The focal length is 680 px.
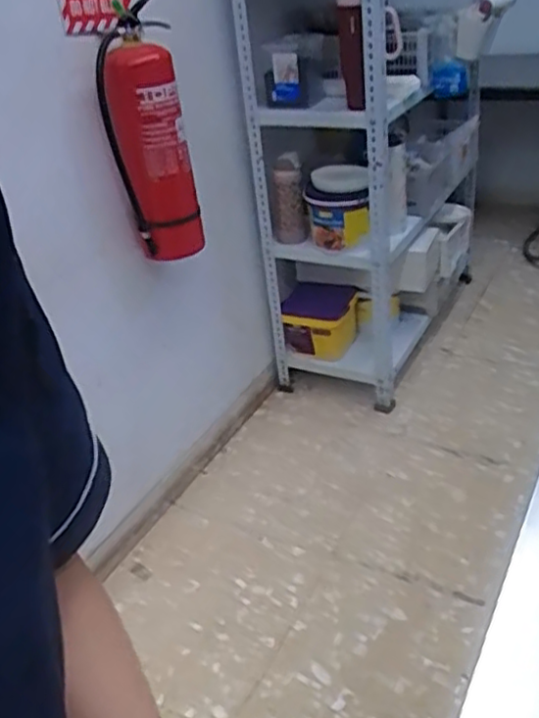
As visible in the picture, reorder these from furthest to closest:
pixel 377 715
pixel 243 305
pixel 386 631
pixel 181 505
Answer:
pixel 243 305 → pixel 181 505 → pixel 386 631 → pixel 377 715

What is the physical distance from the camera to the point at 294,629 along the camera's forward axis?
151.9 cm

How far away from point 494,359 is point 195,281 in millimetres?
1000

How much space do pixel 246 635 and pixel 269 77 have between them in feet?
4.417

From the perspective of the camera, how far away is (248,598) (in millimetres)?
1595

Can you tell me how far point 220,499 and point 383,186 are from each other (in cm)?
93.3

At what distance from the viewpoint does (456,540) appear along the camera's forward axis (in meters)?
1.667

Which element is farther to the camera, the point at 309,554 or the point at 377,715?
the point at 309,554

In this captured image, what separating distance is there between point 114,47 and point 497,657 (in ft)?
4.205

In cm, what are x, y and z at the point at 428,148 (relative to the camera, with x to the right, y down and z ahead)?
(51.0, -67.5, 216.4)

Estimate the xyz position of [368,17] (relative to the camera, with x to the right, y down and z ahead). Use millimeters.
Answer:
(233, -802, 1583)

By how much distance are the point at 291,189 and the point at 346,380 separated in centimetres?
60.8

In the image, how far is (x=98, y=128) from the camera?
56.11 inches

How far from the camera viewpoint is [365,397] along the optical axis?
207.7cm

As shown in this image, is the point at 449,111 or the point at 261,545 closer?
the point at 261,545

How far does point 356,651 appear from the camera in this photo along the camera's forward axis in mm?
1463

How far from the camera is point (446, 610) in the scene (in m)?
1.496

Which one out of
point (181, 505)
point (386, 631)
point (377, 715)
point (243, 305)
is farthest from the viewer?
point (243, 305)

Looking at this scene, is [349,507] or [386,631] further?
[349,507]

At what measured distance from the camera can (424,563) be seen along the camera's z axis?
1.611m

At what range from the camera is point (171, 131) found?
1.420 m

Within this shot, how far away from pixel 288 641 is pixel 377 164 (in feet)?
3.779

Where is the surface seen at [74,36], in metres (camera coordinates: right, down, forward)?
(-0.396, -0.658, 1.394)
